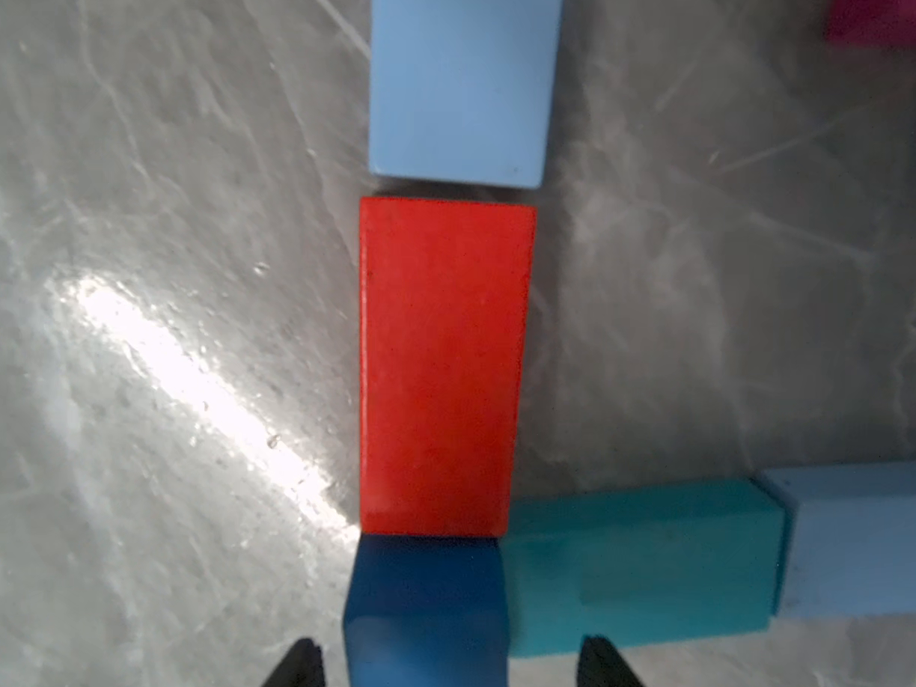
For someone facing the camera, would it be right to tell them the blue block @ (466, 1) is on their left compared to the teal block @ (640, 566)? no
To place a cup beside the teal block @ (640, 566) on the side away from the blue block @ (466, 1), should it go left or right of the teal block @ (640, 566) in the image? right
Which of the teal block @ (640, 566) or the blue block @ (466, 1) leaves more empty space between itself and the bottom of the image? the blue block
